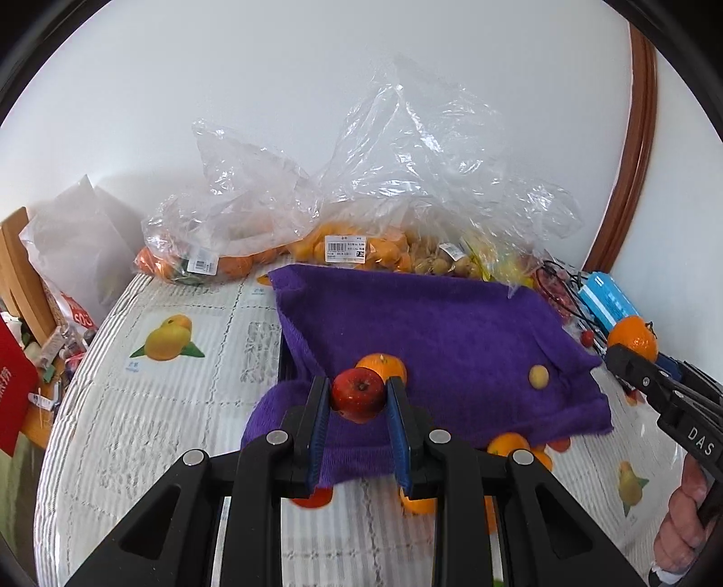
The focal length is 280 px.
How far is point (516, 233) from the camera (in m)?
0.26
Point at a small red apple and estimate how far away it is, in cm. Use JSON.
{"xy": [357, 390], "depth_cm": 10.9}
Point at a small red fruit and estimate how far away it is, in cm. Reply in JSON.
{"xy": [588, 337], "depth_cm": 31.7}
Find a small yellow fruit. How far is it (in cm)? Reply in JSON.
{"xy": [538, 374], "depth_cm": 24.5}
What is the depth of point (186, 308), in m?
0.28
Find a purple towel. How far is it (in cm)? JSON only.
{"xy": [468, 345], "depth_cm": 29.0}
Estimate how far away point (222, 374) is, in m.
0.22
